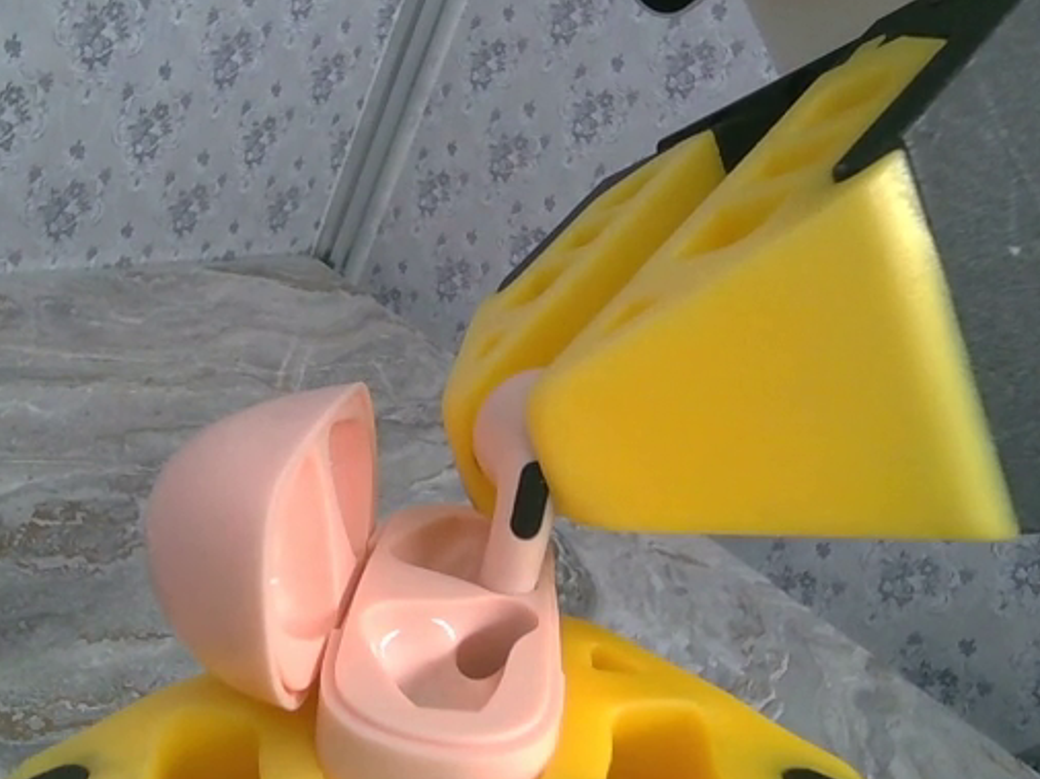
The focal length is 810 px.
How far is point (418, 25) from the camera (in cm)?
75.1
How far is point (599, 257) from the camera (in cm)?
10.5
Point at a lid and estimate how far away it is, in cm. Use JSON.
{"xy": [264, 506], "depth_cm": 6.6}
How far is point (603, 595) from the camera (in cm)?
50.0
